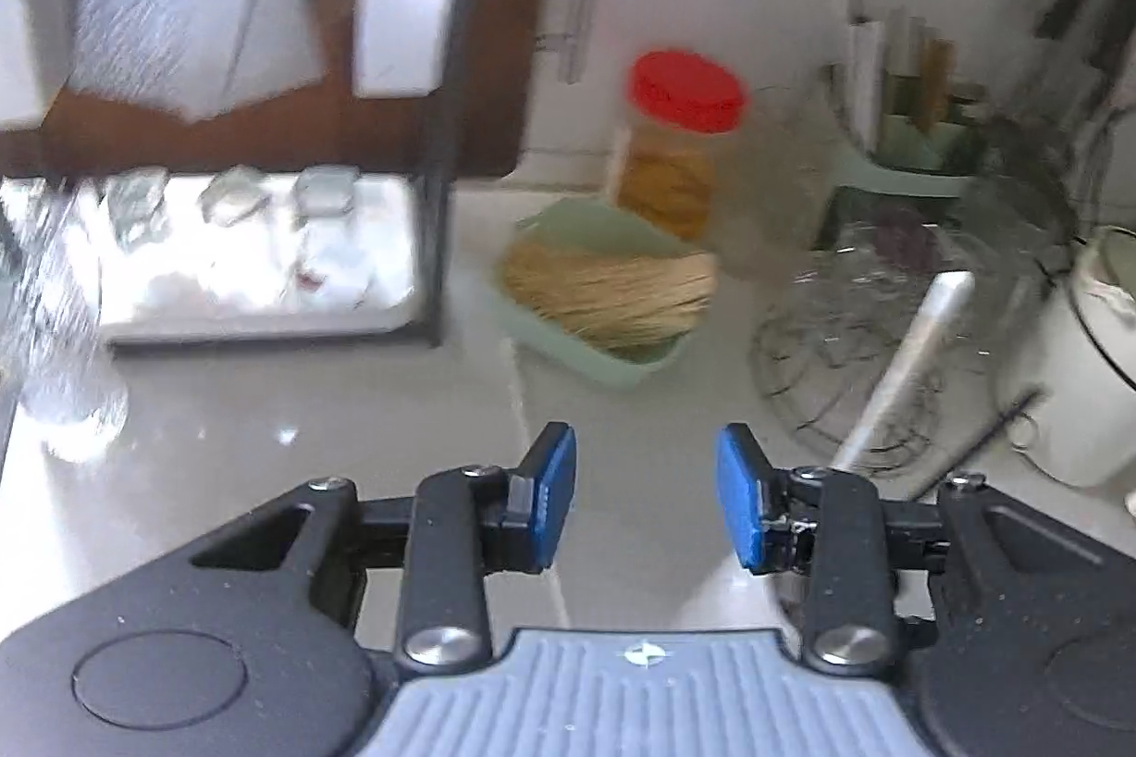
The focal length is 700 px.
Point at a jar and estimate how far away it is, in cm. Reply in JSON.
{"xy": [683, 117], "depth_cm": 49.3}
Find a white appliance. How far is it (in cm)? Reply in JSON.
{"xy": [1124, 346], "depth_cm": 45.0}
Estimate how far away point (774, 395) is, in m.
0.529
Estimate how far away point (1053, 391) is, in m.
0.513
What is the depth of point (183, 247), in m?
0.421
